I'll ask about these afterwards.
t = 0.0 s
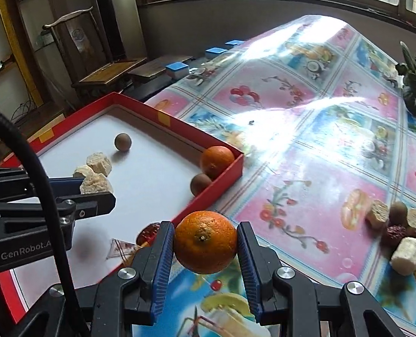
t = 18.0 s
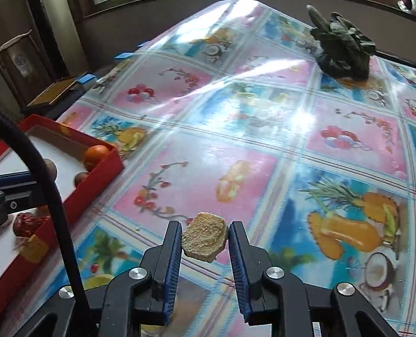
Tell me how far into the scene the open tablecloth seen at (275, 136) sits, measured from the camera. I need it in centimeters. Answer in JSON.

{"answer_cm": 25.4}

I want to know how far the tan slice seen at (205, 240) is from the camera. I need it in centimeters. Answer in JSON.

{"answer_cm": 11.4}

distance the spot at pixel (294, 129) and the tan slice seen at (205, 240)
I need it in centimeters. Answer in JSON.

{"answer_cm": 19.5}

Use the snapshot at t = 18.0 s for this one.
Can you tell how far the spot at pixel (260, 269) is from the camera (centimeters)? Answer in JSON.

{"answer_cm": 8.3}

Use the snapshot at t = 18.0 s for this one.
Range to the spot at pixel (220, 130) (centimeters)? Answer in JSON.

{"answer_cm": 27.4}

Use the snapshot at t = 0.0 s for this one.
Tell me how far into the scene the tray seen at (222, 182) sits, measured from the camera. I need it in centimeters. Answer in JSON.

{"answer_cm": 21.5}

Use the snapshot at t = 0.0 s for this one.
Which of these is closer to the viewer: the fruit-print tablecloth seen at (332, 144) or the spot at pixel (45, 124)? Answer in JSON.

{"answer": "fruit-print tablecloth seen at (332, 144)"}

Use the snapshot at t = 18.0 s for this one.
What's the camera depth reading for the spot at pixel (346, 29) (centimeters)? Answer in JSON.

{"answer_cm": 34.3}

